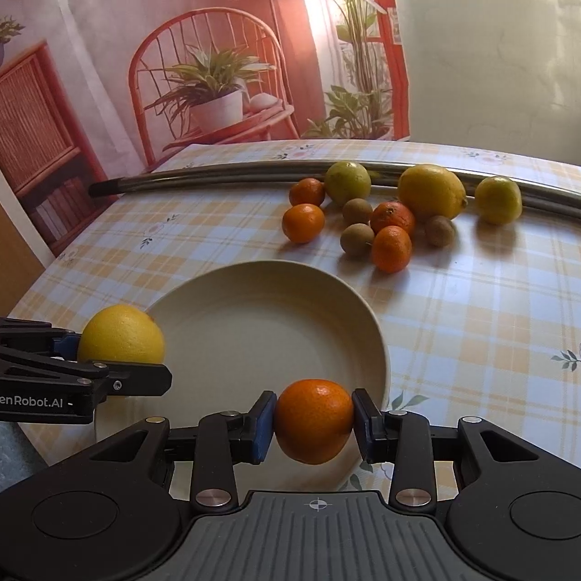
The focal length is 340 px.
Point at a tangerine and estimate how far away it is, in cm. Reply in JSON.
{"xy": [313, 420], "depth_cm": 11.7}
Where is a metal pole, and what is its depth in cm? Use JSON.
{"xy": [248, 165], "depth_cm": 39.9}
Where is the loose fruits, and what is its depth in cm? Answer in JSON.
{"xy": [393, 213], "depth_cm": 26.4}
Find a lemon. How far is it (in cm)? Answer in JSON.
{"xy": [122, 334], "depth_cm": 17.9}
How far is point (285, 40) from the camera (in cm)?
67.1
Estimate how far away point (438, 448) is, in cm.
8.5
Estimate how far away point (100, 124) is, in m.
0.544
